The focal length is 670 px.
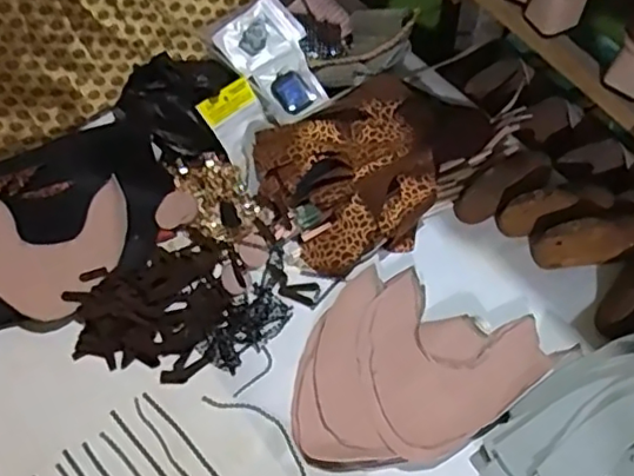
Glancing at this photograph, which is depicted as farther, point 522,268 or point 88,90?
point 88,90

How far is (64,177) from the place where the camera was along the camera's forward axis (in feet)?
2.647

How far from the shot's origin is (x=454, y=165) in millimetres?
774

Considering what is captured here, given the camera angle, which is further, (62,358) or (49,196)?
(49,196)

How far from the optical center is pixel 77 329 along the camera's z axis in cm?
71.9

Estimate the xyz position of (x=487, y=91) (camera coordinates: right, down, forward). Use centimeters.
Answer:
(23.7, -20.3, 92.3)

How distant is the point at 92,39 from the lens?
893mm

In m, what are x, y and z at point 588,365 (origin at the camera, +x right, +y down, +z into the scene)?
(0.260, 0.122, 0.632)

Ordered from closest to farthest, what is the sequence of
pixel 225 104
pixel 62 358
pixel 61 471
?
1. pixel 61 471
2. pixel 62 358
3. pixel 225 104

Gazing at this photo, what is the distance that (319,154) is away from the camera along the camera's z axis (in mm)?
747

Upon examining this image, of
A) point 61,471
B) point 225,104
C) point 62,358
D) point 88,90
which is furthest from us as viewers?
point 88,90

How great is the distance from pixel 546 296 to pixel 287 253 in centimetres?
29.0

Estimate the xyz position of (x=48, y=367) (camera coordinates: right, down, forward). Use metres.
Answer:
(-0.275, 0.132, 0.700)

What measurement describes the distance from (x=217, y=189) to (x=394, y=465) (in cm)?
35.9

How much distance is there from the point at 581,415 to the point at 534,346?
8.8cm

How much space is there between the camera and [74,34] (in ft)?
2.860

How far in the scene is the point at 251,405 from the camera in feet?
2.212

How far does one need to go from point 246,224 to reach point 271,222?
0.028 meters

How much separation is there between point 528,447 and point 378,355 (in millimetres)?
168

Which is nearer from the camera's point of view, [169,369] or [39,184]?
[169,369]

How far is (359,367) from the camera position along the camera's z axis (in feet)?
2.214

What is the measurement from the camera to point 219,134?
0.760m

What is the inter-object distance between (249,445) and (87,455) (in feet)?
0.505
